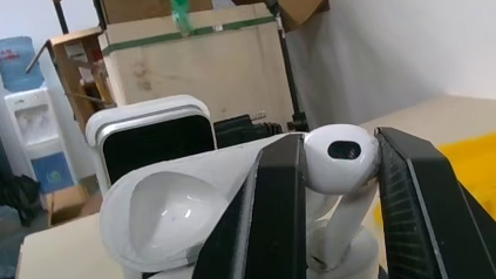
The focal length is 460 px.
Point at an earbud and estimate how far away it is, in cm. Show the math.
Pixel: (339, 150)
Endpoints: (340, 124), (340, 194)
Apparent span = 194 - 124 = 70 px
Actual span ≈ 1.5 cm
Depth = focal length · actual span / apparent span = 460 · 1.5 / 70 = 9.9 cm
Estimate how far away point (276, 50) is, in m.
1.118
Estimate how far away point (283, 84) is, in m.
1.136
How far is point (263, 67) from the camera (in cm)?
110.6
